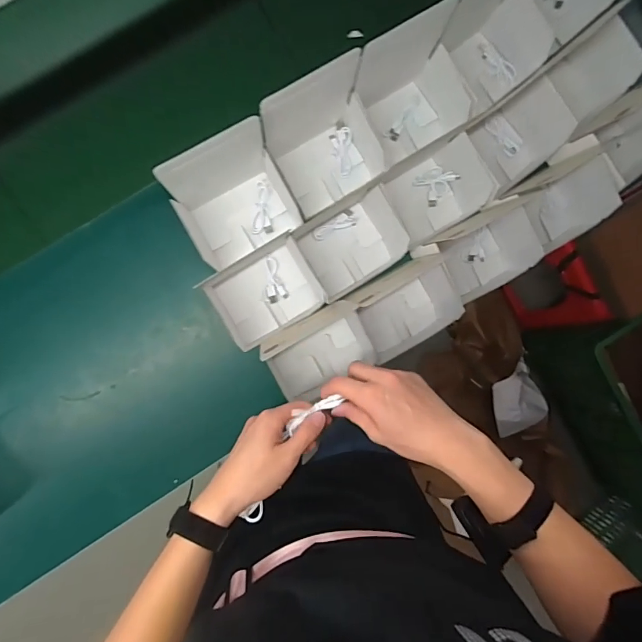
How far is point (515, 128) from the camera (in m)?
0.67
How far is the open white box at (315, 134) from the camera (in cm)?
60.4
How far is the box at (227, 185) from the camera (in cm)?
60.0
